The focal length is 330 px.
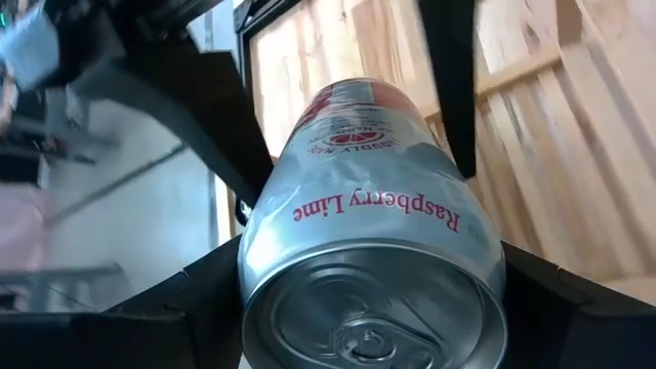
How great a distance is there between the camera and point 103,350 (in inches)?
1.63

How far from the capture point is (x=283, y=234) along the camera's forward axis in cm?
6.7

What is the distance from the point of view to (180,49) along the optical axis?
0.352 ft

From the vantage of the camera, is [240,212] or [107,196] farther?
[107,196]

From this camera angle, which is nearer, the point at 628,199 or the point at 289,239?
the point at 289,239

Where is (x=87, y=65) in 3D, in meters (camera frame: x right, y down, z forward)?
(-0.075, -0.038, 0.101)

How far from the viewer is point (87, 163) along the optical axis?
3512mm

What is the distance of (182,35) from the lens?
4.42 inches

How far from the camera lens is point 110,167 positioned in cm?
322.3

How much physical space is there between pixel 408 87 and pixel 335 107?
1.263 ft

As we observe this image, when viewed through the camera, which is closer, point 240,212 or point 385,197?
point 385,197

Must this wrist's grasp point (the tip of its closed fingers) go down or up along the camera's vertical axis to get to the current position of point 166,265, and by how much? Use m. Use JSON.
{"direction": "down", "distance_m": 0.544}

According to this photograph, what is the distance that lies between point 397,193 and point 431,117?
38.7 centimetres

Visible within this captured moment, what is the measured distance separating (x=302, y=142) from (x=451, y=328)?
0.058 metres

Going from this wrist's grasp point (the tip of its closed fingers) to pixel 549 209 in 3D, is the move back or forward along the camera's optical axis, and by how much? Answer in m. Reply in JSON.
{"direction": "forward", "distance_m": 0.233}

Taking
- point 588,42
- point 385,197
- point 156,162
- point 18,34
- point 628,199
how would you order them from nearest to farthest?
point 385,197 → point 18,34 → point 628,199 → point 588,42 → point 156,162

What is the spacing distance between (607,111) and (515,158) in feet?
0.300

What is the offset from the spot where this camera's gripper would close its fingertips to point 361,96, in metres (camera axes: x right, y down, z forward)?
(0.001, -0.050, 0.003)

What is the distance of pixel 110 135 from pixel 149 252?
1.571 metres

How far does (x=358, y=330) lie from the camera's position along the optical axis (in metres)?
0.071

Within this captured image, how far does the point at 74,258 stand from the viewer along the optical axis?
331.7cm

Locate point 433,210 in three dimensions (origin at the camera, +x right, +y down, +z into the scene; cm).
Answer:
(2.0, 0.5, 6.4)

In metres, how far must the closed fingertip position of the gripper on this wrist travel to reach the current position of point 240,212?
0.298

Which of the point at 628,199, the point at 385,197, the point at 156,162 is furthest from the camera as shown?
the point at 156,162

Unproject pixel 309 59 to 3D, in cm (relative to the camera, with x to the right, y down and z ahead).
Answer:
(-3.7, -22.5, 58.6)

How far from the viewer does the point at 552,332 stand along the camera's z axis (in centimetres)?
6.5

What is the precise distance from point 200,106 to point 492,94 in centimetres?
37.8
